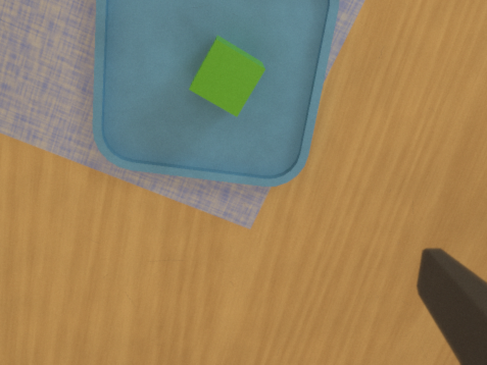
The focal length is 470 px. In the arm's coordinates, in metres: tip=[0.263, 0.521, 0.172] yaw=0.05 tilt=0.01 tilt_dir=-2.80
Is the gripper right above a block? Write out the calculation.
Block: at (227, 76)
Spot straight below the gripper: (212, 83)
Offset right in the image ≈ 0.010 m
Offset up in the image ≈ 0.004 m
Image right, in the arm's axes = (cos(yaw), sin(yaw)) = (cos(0.05), sin(0.05)) = (0.999, 0.050)
Image up, in the arm's axes = (-sin(yaw), cos(yaw)) = (-0.050, 0.999)
Move = offset right × image right + offset up × image up = 0.010 × (0.999, 0.050) + 0.004 × (-0.050, 0.999) = (0.010, 0.004) m
New position = tip + move = (0.263, 0.521) + (0.010, 0.004) = (0.273, 0.525) m
Length of the move = √(0.010² + 0.004²) = 0.011 m
Lined up (within 0.02 m)? 0.011 < 0.02, so yes
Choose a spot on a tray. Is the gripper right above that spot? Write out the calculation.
Tray: at (189, 126)
Spot straight below the gripper: (212, 83)
Offset right in the image ≈ -0.020 m
Offset up in the image ≈ -0.041 m
Image right, in the arm's axes = (cos(yaw), sin(yaw)) = (cos(0.05), sin(0.05)) = (0.999, 0.050)
Image up, in the arm's axes = (-sin(yaw), cos(yaw)) = (-0.050, 0.999)
Move = offset right × image right + offset up × image up = -0.020 × (0.999, 0.050) + (-0.041) × (-0.050, 0.999) = (-0.018, -0.042) m
New position = tip + move = (0.263, 0.521) + (-0.018, -0.042) = (0.245, 0.479) m
Length of the move = √((-0.018)² + (-0.042)²) = 0.046 m
Lined up (within 0.02 m)? 0.046 ≥ 0.02, so no
